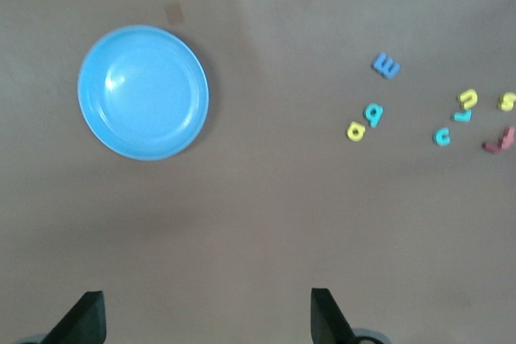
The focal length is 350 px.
1. How far off is the blue plate at 143,92 from the fingertips in each gripper direction in m?
0.128 metres left, 0.141 metres up and 0.389 metres forward, relative to the hand.
